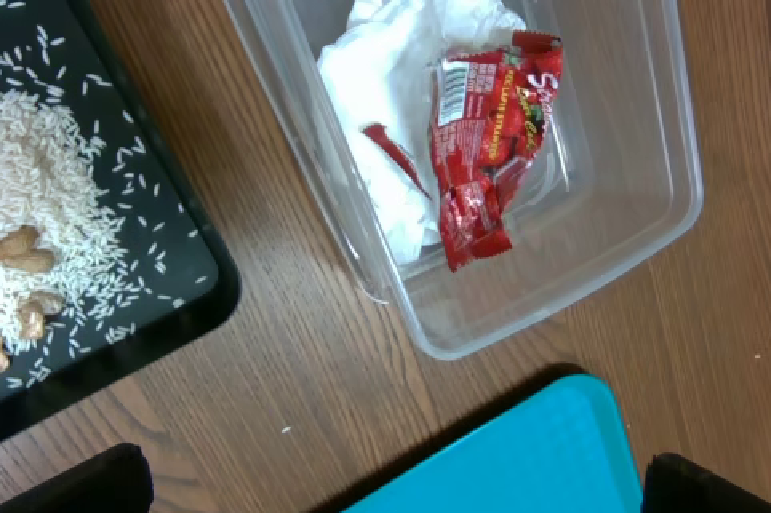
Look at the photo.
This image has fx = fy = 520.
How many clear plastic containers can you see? There is one clear plastic container.
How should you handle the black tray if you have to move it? Keep it level and move it slowly so the loose grains don't spill.
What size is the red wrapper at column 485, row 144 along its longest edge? ~12.3 centimetres
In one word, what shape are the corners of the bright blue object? Rounded
